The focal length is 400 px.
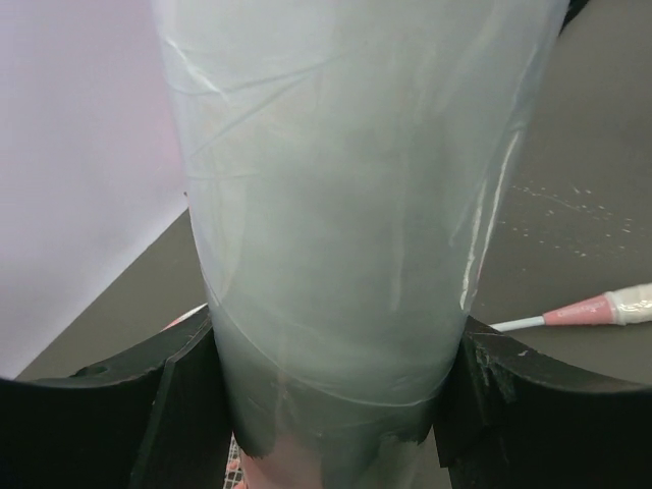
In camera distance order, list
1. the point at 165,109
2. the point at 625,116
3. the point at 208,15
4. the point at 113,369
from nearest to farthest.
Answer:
the point at 208,15, the point at 113,369, the point at 625,116, the point at 165,109

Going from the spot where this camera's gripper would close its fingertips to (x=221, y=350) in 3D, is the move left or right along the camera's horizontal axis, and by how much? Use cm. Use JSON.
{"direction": "left", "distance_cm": 2.8}

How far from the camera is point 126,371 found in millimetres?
73

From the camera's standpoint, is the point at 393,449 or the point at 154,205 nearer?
the point at 393,449

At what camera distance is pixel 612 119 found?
1.376ft

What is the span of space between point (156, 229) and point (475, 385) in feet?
2.238

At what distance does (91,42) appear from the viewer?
54.8cm

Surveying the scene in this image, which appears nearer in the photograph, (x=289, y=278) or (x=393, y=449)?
(x=289, y=278)

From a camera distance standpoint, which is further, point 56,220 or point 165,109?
point 165,109

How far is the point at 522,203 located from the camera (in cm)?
40.2

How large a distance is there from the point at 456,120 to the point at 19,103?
65.0cm

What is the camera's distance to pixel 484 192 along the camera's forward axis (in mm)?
65

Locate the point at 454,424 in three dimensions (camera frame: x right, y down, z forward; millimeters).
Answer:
(32, 46, 101)

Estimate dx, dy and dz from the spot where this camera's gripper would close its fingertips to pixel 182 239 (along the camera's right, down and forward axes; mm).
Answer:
(-236, -28, 479)

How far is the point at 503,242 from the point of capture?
1.255ft

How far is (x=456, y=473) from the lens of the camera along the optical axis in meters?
0.100

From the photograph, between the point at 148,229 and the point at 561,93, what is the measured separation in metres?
0.647

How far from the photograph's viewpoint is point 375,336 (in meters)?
0.072

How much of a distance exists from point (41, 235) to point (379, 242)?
67.5cm

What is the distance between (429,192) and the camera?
0.061 meters

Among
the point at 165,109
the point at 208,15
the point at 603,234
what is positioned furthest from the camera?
the point at 165,109

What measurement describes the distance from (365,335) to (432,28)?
50 millimetres

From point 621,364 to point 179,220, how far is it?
0.617 meters

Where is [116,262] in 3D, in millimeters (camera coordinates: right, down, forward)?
(-358, 28, 660)

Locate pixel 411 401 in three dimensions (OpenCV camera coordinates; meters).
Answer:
(0.018, 0.034, 0.087)

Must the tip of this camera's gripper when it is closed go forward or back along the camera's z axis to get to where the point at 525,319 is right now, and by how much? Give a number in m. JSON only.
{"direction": "forward", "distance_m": 0.171}

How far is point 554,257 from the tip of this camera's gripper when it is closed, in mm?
283
